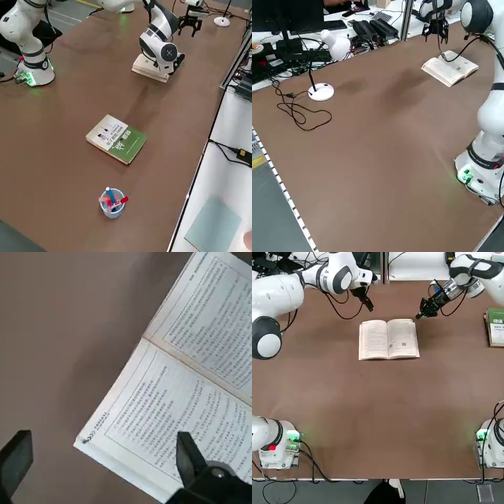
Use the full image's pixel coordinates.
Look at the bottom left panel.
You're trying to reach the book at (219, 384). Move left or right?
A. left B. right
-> B
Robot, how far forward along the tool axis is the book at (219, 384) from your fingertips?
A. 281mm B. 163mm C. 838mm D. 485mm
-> B
